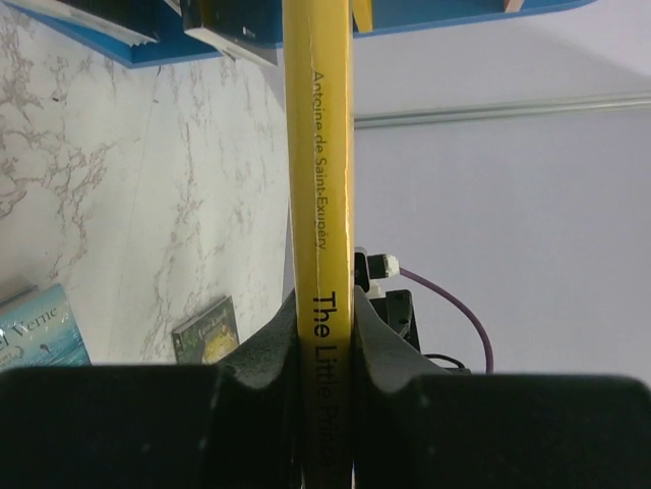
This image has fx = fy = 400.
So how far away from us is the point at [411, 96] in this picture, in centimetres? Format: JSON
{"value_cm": 93.0}
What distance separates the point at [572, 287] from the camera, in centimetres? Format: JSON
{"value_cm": 84.8}
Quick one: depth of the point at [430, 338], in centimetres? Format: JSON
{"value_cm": 87.9}
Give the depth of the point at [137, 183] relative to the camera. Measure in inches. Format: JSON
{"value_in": 17.9}
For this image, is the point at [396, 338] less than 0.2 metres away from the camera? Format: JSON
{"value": true}
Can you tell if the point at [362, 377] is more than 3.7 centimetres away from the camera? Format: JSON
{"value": true}
